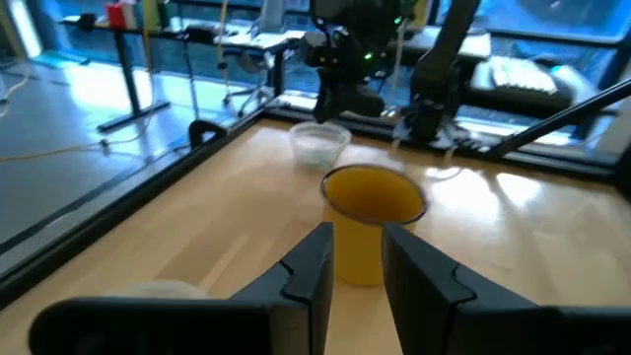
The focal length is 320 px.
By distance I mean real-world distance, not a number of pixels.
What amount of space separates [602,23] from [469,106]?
266.3cm

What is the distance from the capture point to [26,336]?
0.889 feet

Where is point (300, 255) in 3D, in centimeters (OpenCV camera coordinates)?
(-0.4, 1.8, 7.8)

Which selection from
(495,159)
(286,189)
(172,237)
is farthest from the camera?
(495,159)

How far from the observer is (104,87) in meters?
3.323

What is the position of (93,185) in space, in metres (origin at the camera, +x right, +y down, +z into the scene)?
(-1.347, 0.032, 1.890)

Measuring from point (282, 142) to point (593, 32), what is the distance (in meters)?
3.229

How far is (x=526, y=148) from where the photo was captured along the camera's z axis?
0.678 metres

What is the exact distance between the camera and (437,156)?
646mm

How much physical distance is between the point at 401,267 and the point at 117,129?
297.4cm

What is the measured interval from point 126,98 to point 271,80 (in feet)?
5.144

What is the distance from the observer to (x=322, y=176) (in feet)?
1.777

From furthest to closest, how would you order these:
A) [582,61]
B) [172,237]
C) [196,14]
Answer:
1. [196,14]
2. [582,61]
3. [172,237]

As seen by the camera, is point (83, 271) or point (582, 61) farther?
point (582, 61)

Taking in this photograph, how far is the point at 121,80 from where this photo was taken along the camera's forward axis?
11.601ft

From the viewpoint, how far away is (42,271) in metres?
0.319

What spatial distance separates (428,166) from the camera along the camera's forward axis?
1.985 ft

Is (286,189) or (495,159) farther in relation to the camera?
(495,159)

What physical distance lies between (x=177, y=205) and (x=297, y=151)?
8.22 inches

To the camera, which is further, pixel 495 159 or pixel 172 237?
pixel 495 159

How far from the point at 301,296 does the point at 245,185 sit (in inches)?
17.84

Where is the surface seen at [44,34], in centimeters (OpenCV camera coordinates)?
(-323.3, -173.0, 373.3)

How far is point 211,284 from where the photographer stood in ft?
1.100
